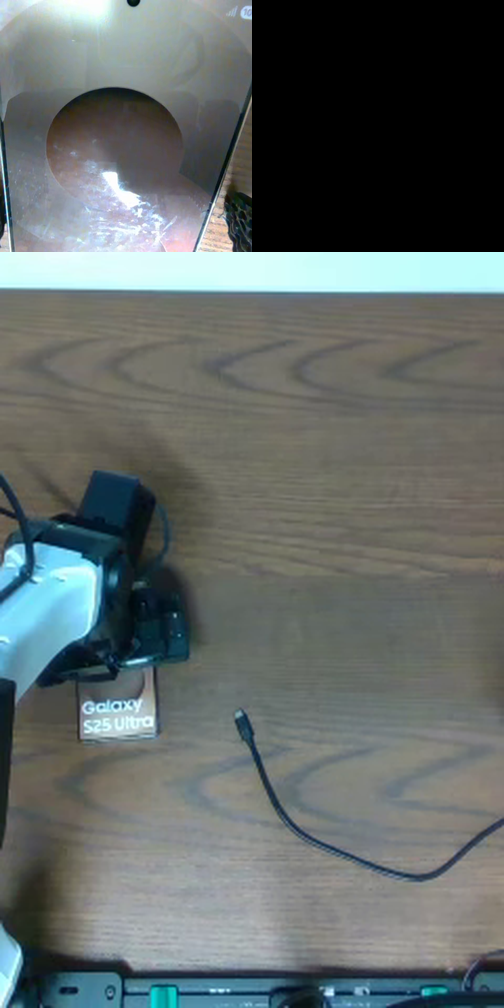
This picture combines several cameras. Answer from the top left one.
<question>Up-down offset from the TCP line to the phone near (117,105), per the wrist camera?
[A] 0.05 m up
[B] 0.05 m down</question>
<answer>[A] 0.05 m up</answer>
